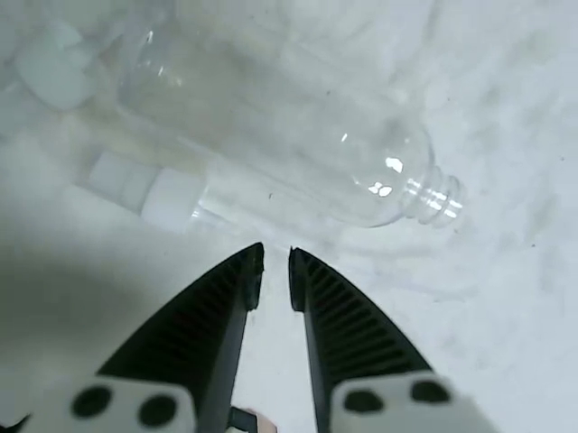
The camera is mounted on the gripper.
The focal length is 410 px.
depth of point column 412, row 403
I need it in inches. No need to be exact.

about 3 in

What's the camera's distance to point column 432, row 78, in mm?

about 159 mm

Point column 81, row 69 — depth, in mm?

about 148 mm

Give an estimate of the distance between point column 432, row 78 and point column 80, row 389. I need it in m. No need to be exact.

about 0.15 m

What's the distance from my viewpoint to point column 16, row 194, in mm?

about 162 mm

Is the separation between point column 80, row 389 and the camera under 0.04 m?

no

